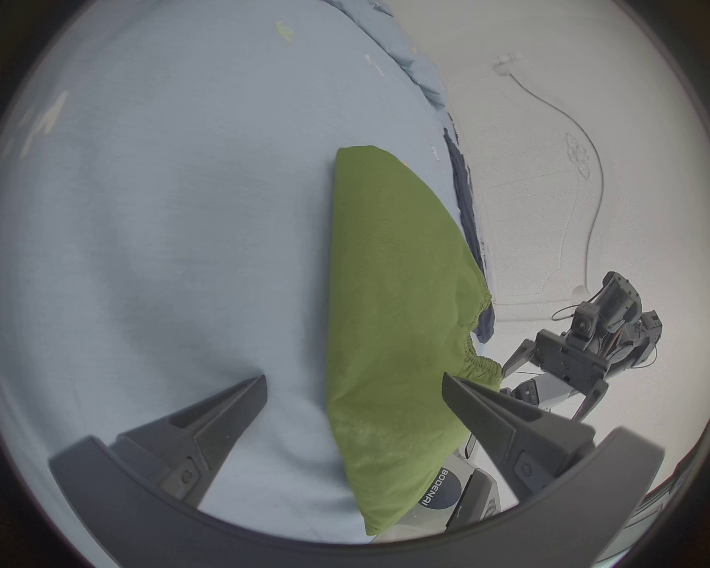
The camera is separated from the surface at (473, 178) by 76.1 centimeters.
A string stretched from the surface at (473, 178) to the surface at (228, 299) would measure 106.3 centimeters.
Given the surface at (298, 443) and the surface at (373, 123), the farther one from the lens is the surface at (373, 123).
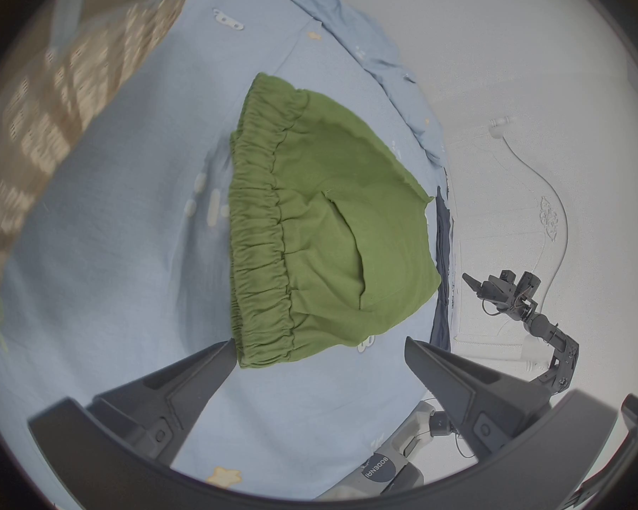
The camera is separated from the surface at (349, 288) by 14.2 centimeters.
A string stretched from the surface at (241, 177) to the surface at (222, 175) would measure 4.3 centimeters.
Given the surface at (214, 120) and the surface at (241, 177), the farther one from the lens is the surface at (214, 120).
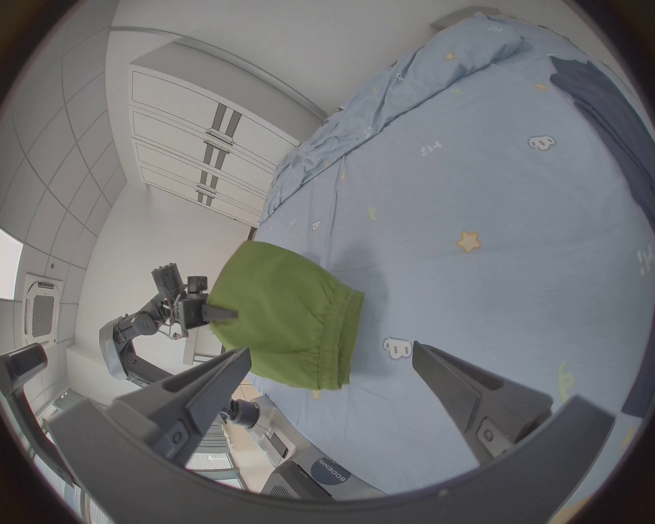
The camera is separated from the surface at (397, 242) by 32.4 centimeters.
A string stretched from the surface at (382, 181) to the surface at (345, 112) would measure 48.9 centimeters.
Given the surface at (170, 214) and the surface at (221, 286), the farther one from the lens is the surface at (170, 214).
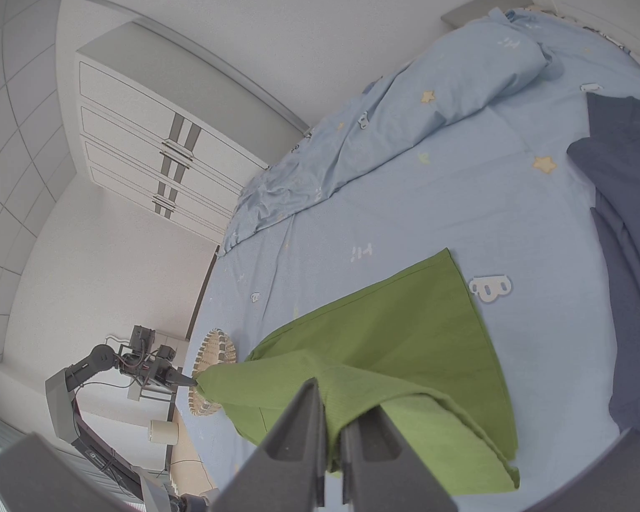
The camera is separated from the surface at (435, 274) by 26.6 centimeters.
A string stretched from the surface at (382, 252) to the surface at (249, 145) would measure 120.6 centimeters.
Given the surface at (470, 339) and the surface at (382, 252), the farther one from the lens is the surface at (382, 252).
